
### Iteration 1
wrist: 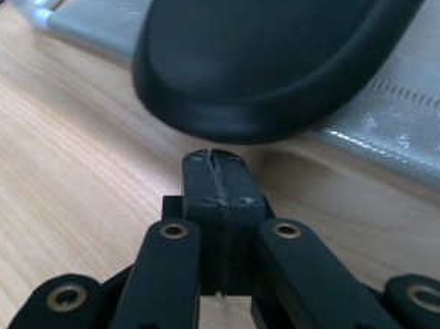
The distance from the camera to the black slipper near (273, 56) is 102 mm.
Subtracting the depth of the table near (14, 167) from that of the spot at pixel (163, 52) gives -43 mm.
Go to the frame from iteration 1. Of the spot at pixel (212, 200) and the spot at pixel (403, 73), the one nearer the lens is the spot at pixel (212, 200).

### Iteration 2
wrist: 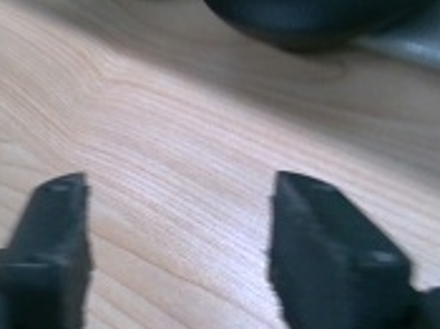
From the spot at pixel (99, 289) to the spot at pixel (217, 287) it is 42 mm.
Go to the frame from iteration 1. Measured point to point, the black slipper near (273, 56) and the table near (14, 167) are 135 mm apart.
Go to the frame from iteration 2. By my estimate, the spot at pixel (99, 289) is 185 mm from the camera.
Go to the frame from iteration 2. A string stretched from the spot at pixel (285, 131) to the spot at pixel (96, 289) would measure 88 mm.
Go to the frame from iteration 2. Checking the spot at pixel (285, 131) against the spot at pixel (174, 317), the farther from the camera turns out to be the spot at pixel (285, 131).
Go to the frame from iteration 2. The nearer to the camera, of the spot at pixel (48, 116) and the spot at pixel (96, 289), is the spot at pixel (96, 289).
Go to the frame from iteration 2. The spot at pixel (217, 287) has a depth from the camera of 177 mm.
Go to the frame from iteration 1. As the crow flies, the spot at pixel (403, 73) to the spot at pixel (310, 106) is 53 mm.
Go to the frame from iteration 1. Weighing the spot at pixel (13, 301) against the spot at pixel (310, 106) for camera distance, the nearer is the spot at pixel (310, 106).
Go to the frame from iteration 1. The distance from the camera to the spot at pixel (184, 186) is 86 mm.
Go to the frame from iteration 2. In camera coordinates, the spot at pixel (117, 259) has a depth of 191 mm.
